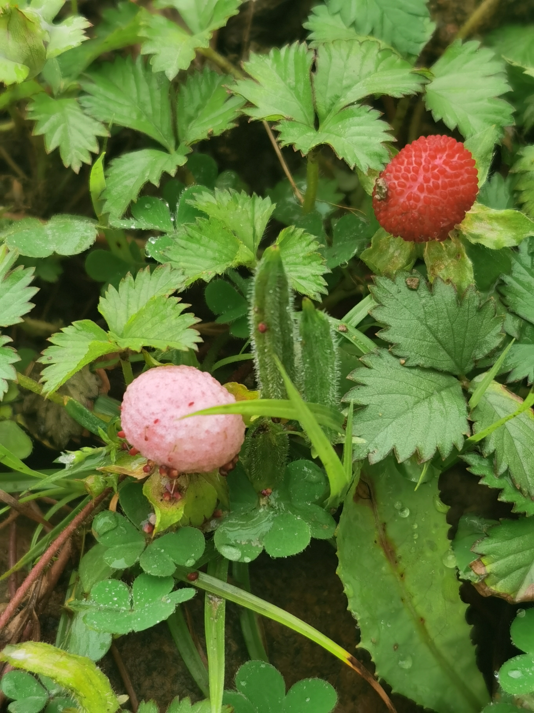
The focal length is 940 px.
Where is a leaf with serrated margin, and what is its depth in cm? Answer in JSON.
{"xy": [436, 324], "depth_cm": 10.9}
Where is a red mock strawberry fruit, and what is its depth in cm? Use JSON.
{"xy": [426, 189], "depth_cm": 10.9}
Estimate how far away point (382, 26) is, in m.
0.126
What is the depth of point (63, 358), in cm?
10.7
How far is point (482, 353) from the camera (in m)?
0.110
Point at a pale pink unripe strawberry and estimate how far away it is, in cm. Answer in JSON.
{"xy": [167, 424], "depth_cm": 9.6}
